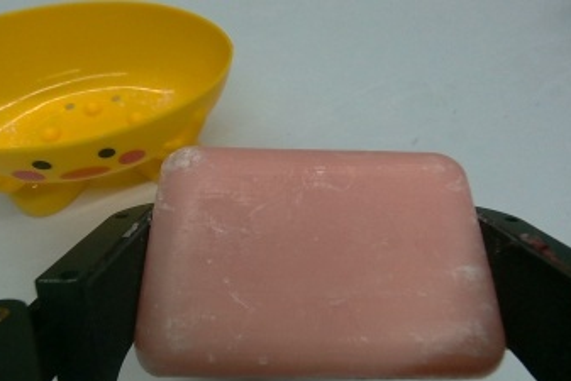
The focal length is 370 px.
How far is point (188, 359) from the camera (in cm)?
6.9
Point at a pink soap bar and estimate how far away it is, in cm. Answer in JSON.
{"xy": [315, 278], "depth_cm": 7.4}
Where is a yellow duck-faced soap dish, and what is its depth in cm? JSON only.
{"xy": [70, 90], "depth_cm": 16.7}
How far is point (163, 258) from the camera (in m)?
0.076
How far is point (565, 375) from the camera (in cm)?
6.4
